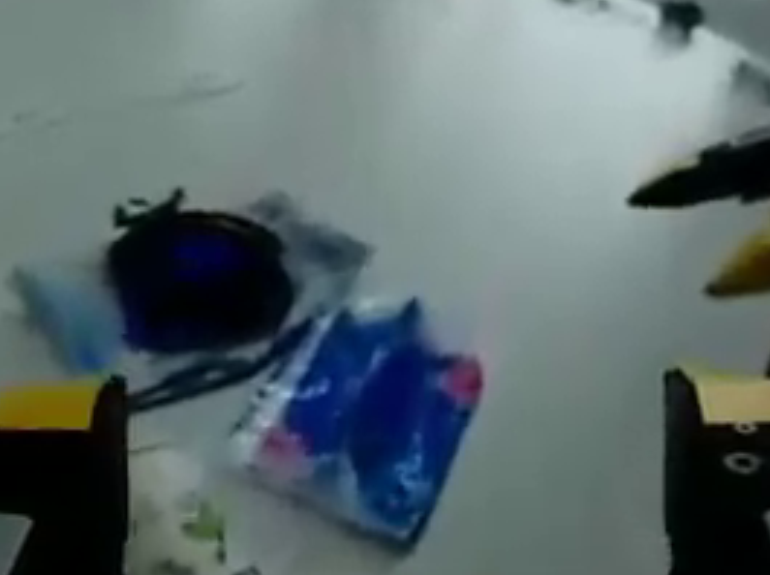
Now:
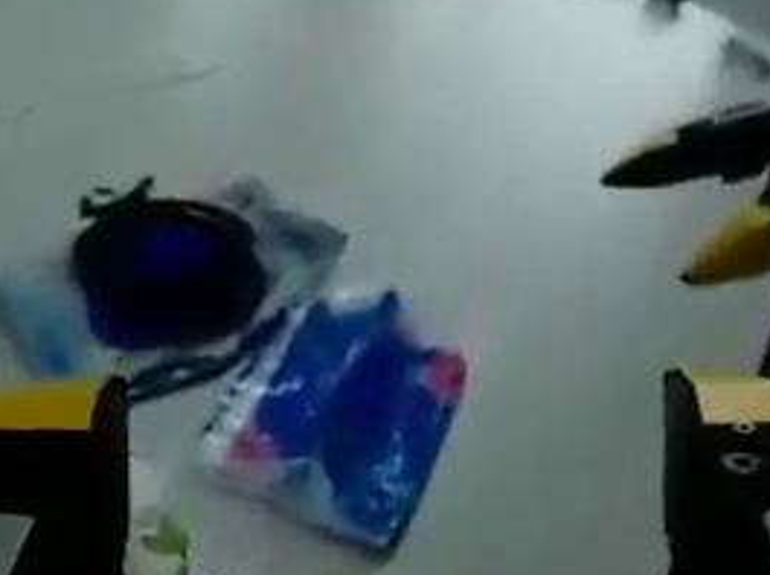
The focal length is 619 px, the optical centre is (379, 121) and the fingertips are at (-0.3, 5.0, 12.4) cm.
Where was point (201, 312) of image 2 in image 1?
[232, 317]
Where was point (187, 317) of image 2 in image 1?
[218, 322]
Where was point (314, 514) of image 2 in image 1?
[341, 509]
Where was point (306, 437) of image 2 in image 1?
[334, 435]
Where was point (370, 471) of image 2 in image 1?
[392, 469]
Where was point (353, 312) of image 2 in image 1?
[376, 320]
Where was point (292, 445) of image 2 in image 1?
[319, 443]
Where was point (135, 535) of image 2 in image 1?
[164, 525]
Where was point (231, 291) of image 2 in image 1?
[259, 299]
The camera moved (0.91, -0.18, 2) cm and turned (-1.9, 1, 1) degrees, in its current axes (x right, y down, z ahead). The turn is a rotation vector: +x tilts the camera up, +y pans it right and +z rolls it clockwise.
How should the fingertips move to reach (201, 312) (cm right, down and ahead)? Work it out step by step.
Same point in image 1: (232, 317)
Lens distortion: too large to triangulate
Depth ≈ 32.7 cm
Right of the camera ≈ -10.0 cm
Down from the camera ≈ 10.8 cm
Offset = (right, down, depth) − fingertips = (-10.0, 10.8, 32.7) − (-0.3, 5.0, 12.4) = (-9.7, 5.8, 20.3) cm
Would closing now pinch that exact spot? no
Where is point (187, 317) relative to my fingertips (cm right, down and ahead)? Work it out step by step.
Same point in image 1: (218, 322)
Lens distortion: too large to triangulate
Depth ≈ 32.2 cm
Right of the camera ≈ -10.8 cm
Down from the camera ≈ 11.0 cm
Offset = (right, down, depth) − fingertips = (-10.8, 11.0, 32.2) − (-0.3, 5.0, 12.4) = (-10.5, 6.0, 19.8) cm
Would closing now pinch that exact spot? no
